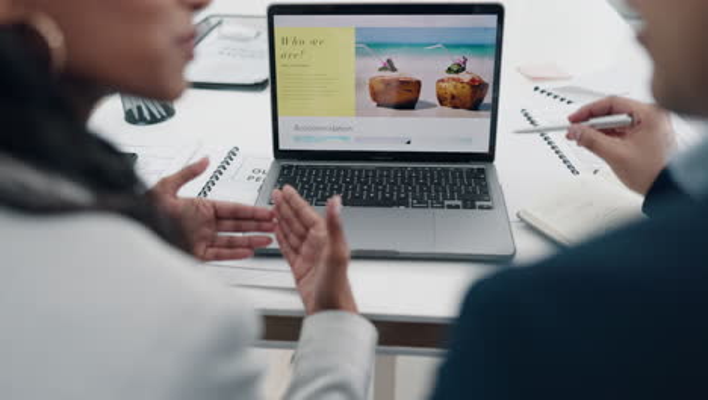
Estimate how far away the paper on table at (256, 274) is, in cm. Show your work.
Edges: (214, 270), (292, 275)
Physical span ≈ 11.1 cm
Span in pixels = √((292 − 214)² + (275 − 270)²) = 78 px
Focal length ≈ 700 px
Distance = focal length × physical span / span in pixels = 700 × 11.1 / 78 = 99.6 cm
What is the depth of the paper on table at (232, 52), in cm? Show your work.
Edges: (185, 72), (269, 72)
Physical span ≈ 20.6 cm
Span in pixels = 269 − 185 = 84 px
Distance = focal length × physical span / span in pixels = 700 × 20.6 / 84 = 171.7 cm
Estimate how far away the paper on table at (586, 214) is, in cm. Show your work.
Edges: (516, 214), (641, 200)
Physical span ≈ 19.2 cm
Span in pixels = √((641 − 516)² + (214 − 200)²) = 126 px
Distance = focal length × physical span / span in pixels = 700 × 19.2 / 126 = 106.7 cm
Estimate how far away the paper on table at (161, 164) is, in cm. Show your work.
Edges: (121, 149), (200, 146)
Physical span ≈ 14.8 cm
Span in pixels = √((200 − 121)² + (149 − 146)²) = 79 px
Distance = focal length × physical span / span in pixels = 700 × 14.8 / 79 = 131.1 cm
